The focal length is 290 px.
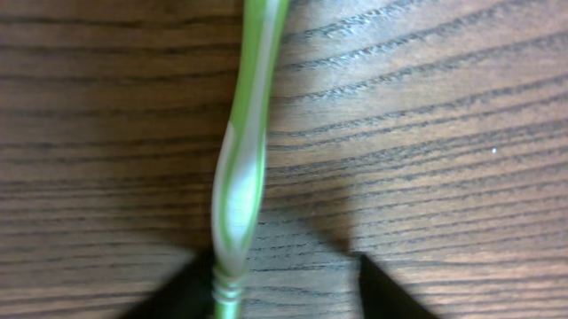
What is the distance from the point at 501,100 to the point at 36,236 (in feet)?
0.486

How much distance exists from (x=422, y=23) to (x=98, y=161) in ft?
0.316

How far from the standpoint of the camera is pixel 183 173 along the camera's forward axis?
0.279ft

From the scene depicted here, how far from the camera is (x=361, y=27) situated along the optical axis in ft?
0.242

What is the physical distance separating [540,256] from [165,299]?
134mm

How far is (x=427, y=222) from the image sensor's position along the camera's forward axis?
100 millimetres

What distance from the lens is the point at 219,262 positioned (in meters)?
0.087

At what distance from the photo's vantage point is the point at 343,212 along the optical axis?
95mm

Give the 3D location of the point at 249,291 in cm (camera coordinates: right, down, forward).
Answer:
(-1.3, 4.8, 10.5)

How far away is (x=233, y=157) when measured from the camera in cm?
7.8

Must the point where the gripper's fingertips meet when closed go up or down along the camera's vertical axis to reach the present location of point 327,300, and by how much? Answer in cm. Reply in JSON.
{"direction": "down", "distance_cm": 2.0}

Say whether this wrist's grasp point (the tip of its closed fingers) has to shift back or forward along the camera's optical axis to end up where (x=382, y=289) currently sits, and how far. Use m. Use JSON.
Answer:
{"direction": "back", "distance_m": 0.028}

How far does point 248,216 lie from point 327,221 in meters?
0.028

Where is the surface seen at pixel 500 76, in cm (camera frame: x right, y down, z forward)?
(6.2, -2.4, 8.2)

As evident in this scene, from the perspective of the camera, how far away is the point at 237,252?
3.47 inches

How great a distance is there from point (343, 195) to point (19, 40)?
0.311ft

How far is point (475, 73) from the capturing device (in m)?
0.081

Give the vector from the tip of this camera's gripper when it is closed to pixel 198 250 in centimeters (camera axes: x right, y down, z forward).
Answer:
(-2.8, -0.4, 0.1)

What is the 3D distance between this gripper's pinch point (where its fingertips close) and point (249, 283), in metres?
0.018

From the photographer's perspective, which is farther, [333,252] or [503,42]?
[333,252]

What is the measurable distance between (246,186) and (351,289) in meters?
0.062

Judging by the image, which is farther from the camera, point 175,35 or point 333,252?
point 333,252

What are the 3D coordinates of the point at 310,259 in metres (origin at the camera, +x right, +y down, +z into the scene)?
(0.009, 0.035, 0.102)

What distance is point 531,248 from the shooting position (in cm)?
10.9
